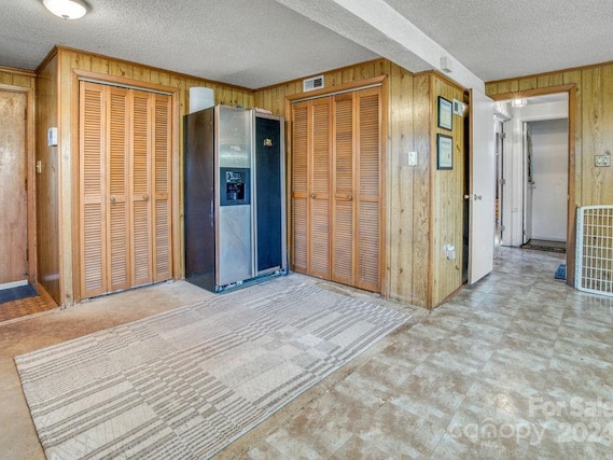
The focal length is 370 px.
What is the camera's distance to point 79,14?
8.04 feet

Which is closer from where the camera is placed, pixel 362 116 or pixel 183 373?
pixel 183 373

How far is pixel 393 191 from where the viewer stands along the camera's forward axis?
354 centimetres

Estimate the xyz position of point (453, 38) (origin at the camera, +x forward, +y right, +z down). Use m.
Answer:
(2.93, 1.14, -1.49)

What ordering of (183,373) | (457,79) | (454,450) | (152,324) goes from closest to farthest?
(454,450)
(183,373)
(152,324)
(457,79)

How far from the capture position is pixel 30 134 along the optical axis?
12.9 ft

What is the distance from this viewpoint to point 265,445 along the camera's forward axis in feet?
5.36

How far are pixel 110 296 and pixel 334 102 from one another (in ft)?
9.92

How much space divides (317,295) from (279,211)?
1175 mm

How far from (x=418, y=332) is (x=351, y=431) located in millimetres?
1306

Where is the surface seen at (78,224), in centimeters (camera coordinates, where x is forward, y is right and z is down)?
(336, -211, -5)

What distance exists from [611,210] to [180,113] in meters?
4.55

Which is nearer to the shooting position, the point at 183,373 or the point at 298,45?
the point at 183,373

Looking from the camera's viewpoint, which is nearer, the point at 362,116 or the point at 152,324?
the point at 152,324

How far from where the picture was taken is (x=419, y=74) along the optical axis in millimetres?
3253

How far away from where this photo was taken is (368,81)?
11.8 feet

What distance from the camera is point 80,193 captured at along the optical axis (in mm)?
3368

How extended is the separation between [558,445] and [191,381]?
1835 mm

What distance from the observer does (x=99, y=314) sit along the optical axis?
318 centimetres

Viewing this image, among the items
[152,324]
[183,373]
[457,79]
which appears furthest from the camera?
[457,79]

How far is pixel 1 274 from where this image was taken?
391 cm

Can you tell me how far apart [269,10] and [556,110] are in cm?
543

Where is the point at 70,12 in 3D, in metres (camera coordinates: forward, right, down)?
(2.40, -1.56, -1.44)
